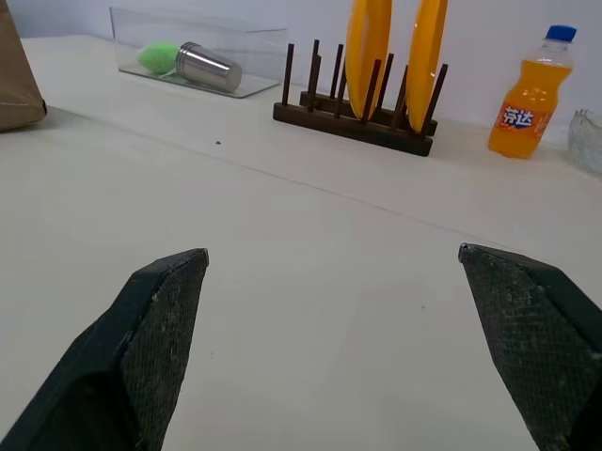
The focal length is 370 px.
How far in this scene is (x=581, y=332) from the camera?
0.06m

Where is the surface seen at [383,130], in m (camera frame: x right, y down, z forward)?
(0.107, -0.119, 0.463)

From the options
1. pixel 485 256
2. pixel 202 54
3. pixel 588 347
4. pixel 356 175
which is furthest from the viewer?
pixel 202 54

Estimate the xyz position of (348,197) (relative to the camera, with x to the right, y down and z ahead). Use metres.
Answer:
(0.046, -0.025, 0.333)

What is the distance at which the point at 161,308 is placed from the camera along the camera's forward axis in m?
0.07

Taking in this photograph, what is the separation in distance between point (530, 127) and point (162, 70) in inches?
21.08

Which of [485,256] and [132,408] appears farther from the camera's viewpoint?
[485,256]

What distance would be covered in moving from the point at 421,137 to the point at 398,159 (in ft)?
0.15

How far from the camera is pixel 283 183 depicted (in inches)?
13.30

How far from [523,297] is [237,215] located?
8.86 inches

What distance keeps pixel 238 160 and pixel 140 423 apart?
323mm

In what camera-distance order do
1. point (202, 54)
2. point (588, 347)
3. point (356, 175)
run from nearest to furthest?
point (588, 347) < point (356, 175) < point (202, 54)

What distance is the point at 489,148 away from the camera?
20.70 inches

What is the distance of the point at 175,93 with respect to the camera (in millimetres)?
543

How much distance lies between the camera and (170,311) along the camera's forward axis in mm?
77

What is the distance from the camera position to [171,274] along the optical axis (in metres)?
0.08

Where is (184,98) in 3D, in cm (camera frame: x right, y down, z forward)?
(-16.0, -18.1, 52.6)

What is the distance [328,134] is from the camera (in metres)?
0.48

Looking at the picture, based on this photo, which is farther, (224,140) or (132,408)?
(224,140)

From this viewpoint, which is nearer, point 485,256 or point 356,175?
point 485,256

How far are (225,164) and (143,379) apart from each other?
1.005 feet

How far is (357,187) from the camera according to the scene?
0.36 m

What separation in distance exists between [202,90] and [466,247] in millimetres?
549
